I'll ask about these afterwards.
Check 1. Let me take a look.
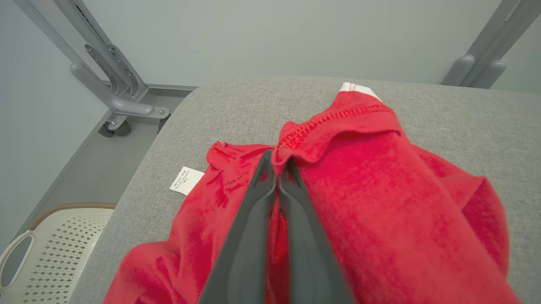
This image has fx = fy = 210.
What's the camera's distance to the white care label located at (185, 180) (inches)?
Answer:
7.9 inches
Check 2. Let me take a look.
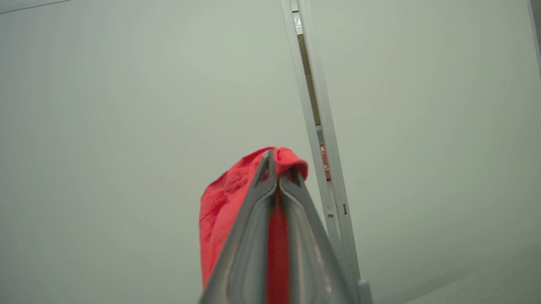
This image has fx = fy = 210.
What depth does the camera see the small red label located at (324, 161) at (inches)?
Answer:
25.6 inches
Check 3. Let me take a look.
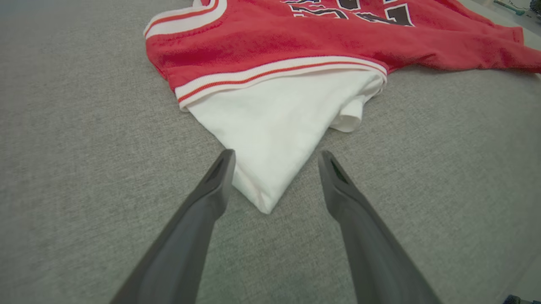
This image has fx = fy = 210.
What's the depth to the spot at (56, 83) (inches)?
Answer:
5.8 inches
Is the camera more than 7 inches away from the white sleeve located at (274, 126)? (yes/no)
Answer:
No
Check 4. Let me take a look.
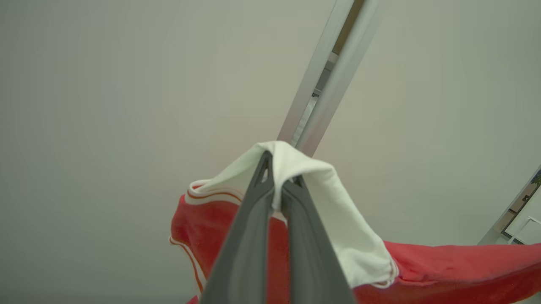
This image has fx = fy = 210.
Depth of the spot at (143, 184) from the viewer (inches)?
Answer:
13.7 inches
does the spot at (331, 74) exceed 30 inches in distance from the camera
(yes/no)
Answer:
No
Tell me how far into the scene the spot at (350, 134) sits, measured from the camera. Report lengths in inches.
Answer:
16.2 inches
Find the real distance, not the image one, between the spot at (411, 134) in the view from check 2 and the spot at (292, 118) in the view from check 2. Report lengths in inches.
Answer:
16.1 inches
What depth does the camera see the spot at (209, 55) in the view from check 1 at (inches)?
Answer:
23.7 inches
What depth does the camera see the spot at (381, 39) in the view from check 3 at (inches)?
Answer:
6.9 inches
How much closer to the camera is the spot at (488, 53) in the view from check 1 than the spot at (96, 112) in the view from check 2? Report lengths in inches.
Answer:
4.8 inches
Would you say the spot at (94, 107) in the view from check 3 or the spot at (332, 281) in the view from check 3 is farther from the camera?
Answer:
The spot at (94, 107) in the view from check 3
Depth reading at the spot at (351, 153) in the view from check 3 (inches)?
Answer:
5.5 inches
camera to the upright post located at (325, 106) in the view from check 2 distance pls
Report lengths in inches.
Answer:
25.3 inches
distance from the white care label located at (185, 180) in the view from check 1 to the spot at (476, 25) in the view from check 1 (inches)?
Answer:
23.9 inches
